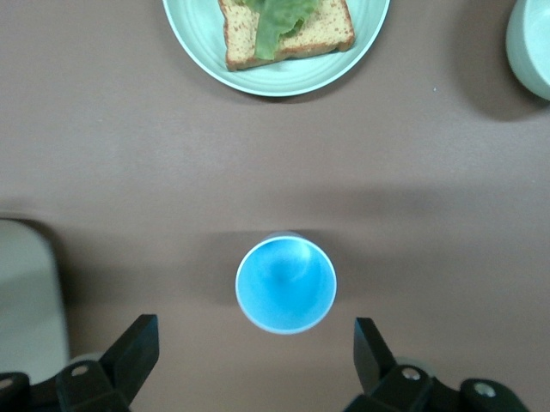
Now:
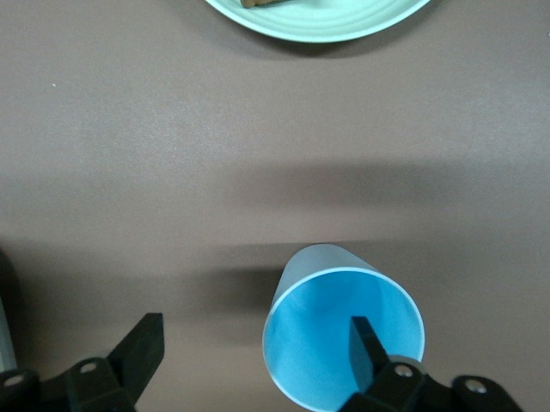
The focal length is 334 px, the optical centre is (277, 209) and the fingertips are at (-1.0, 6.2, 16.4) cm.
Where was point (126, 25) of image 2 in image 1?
[150, 80]
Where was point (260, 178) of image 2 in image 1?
[240, 185]
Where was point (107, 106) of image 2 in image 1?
[136, 135]
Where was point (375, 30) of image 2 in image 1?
[316, 87]
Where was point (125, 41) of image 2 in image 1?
[148, 91]
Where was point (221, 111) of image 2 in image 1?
[213, 138]
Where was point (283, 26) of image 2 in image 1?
[255, 83]
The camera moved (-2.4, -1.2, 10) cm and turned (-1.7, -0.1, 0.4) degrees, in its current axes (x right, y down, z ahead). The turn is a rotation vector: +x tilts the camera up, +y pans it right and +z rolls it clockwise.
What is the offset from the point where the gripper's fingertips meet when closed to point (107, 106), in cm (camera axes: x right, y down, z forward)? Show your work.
Same point in image 1: (136, 135)
Lens distortion: small
Without the rotation = (136, 135) rotated by (1.7, 0.1, -0.4) degrees = (135, 126)
Shift in x = 135 − 107 = 28 px
Pixels from centre = 135 − 277 = -142 px
Depth = (focal length × move right − pixels from centre × move ahead) / shift = (334 × (-2.4) − (-142) × 10) / 28 = (-801.6 − (-1420)) / 28 = 618.4 / 28 = 22.1 cm
Right of the camera ≈ -11.4 cm
Down from the camera ≈ -6.9 cm
From the fingertips = (right, down, depth) − fingertips = (-11.4, -6.9, 22.1) − (-1.0, 6.2, 16.4) = (-10.4, -13.1, 5.7) cm
Between the fingers? no
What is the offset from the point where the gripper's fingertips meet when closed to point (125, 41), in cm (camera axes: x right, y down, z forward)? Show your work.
Same point in image 1: (148, 91)
Lens distortion: small
Without the rotation = (148, 91) rotated by (1.7, 0.1, -0.4) degrees = (146, 81)
Shift in y = 81 − 41 = 40 px
Pixels from centre = 81 − 209 = -128 px
Depth = (focal length × move down − pixels from centre × move ahead) / shift = (334 × (-1.2) − (-128) × 10) / 40 = (-400.8 − (-1280)) / 40 = 879.2 / 40 = 22.0 cm
Right of the camera ≈ -10.2 cm
Down from the camera ≈ -11.2 cm
From the fingertips = (right, down, depth) − fingertips = (-10.2, -11.2, 22.0) − (-1.0, 6.2, 16.4) = (-9.2, -17.4, 5.6) cm
Between the fingers? no
